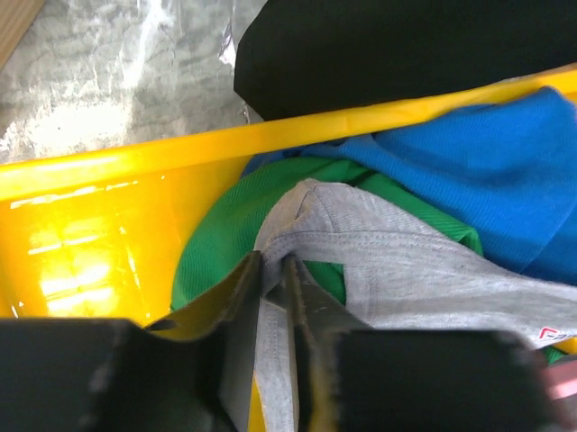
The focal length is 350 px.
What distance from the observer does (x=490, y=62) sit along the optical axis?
0.088m

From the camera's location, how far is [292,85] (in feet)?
0.465

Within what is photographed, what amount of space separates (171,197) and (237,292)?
4.48 inches

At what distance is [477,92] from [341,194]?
0.096m

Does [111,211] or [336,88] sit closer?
[336,88]

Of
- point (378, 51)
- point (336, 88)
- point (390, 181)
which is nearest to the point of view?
point (378, 51)

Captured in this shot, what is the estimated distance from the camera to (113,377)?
3.3 cm

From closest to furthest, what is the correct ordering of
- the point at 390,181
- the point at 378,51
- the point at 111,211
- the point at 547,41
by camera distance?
1. the point at 547,41
2. the point at 378,51
3. the point at 390,181
4. the point at 111,211

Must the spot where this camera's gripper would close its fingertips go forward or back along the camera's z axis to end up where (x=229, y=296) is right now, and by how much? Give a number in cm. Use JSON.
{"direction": "back", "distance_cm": 5.5}

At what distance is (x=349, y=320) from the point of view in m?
0.080

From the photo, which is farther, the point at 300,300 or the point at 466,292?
the point at 466,292

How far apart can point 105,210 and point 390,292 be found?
0.148m

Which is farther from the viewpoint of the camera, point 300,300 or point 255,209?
point 255,209

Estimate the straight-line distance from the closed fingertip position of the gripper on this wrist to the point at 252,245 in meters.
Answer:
0.017

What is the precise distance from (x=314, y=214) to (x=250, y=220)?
4.1cm

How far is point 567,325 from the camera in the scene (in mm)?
142

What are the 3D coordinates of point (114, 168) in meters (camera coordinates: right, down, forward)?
(-0.064, -0.018, 0.129)

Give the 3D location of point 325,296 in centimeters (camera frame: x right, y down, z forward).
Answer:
(1.0, 2.1, 9.6)

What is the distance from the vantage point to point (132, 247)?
194 millimetres

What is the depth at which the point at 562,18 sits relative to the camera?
7.0cm

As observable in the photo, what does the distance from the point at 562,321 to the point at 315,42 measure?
0.478 feet

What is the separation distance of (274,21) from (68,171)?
94 mm

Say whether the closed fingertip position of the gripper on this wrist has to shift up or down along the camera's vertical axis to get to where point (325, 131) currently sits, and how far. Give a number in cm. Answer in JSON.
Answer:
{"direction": "up", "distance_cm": 5.5}

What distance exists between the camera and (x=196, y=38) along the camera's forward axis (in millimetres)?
184

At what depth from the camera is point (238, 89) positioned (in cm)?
17.3

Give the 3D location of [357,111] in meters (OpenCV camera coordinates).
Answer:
(0.031, -0.048, 0.156)

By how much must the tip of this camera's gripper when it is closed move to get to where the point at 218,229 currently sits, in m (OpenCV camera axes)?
(-0.029, -0.012, 0.030)
